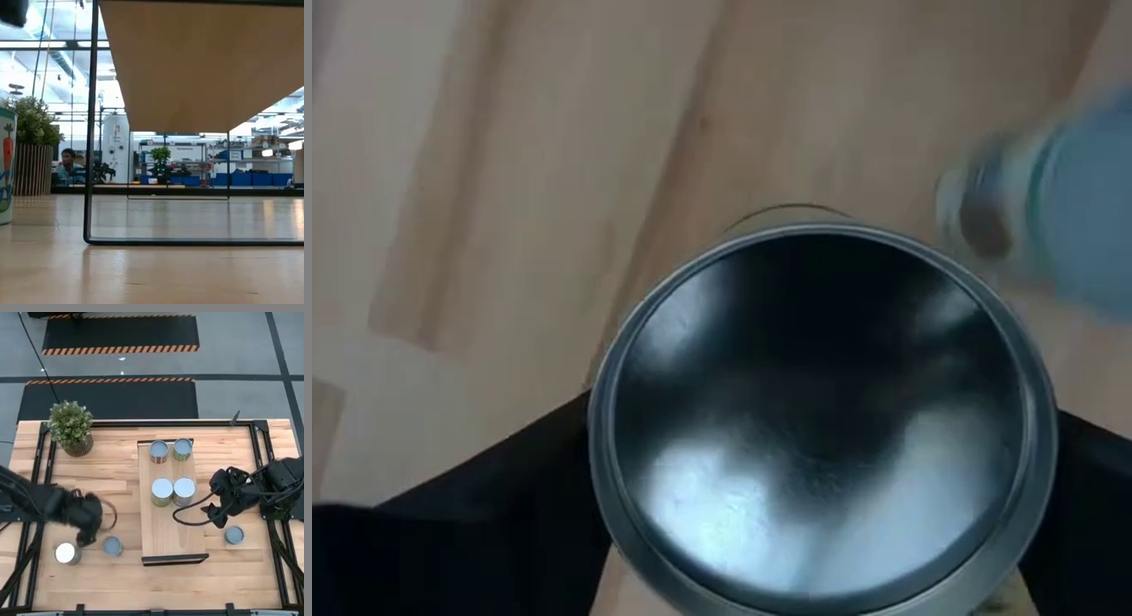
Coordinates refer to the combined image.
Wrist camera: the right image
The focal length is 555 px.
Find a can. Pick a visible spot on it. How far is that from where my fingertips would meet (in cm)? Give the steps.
Where the fingertips would meet: pixel (809, 410), depth ≈ 11.0 cm
Can: pixel (825, 426), depth ≈ 8.4 cm
Forward = object depth − fingertip depth = 8.4 − 11.0 = -2.6 cm
Right of the fingertips ≈ 0.0 cm
Down from the fingertips ≈ -0.2 cm
Distance = √(forward² + right² + down²) = √((-2.6)² + 0.0² + (-0.2)²) = 2.6 cm
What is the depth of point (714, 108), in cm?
21.7
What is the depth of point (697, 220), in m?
0.22
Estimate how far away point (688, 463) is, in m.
0.08
